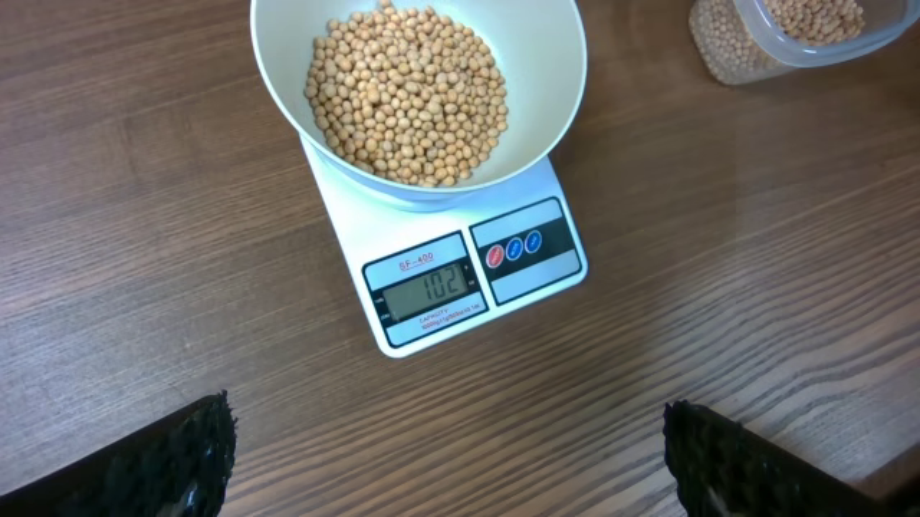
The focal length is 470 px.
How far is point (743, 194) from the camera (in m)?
0.38
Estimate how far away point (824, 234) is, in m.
0.39
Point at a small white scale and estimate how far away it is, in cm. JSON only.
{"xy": [452, 266], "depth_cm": 29.9}
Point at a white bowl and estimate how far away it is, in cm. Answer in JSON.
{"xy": [532, 30], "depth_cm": 27.7}
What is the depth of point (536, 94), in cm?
27.7
